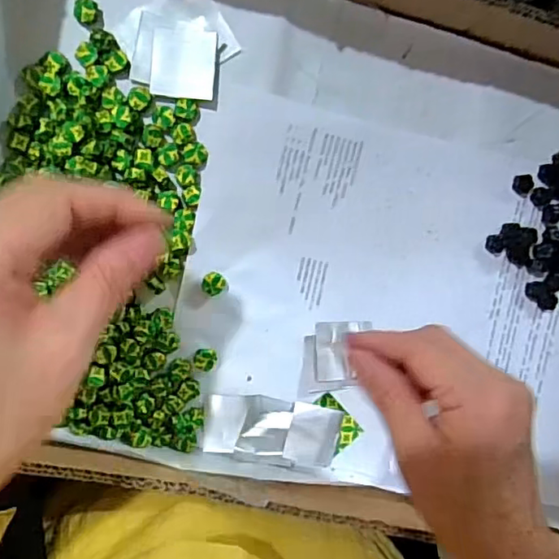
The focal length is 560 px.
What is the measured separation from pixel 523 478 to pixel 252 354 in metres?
0.15

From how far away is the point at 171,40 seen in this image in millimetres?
297

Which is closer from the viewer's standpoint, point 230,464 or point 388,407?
point 388,407

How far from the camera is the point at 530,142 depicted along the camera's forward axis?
35.4 cm

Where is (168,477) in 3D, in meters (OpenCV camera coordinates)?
(-0.058, 0.102, 0.285)

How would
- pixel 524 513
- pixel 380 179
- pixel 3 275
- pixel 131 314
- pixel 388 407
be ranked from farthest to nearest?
pixel 380 179, pixel 131 314, pixel 388 407, pixel 524 513, pixel 3 275

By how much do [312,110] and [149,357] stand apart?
0.555 feet

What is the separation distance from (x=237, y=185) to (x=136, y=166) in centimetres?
5.7

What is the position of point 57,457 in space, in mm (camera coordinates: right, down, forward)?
(-110, 87, 268)

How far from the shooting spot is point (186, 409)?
0.32 meters

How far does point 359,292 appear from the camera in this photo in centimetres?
34.2

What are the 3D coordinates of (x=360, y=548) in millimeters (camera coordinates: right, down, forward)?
(43, 147, 309)

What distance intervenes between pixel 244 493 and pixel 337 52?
0.25m

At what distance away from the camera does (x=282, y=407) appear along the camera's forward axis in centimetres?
33.8

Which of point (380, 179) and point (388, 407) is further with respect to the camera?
point (380, 179)

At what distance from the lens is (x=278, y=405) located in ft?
1.11

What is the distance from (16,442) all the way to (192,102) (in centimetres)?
19.7

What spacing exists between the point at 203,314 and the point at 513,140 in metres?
0.22

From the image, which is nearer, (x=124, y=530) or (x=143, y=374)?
(x=124, y=530)

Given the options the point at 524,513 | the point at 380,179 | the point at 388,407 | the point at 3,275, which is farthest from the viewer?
the point at 380,179

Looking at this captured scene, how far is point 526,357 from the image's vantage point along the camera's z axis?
0.37 meters

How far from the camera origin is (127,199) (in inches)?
8.14

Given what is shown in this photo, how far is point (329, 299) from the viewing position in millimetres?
340
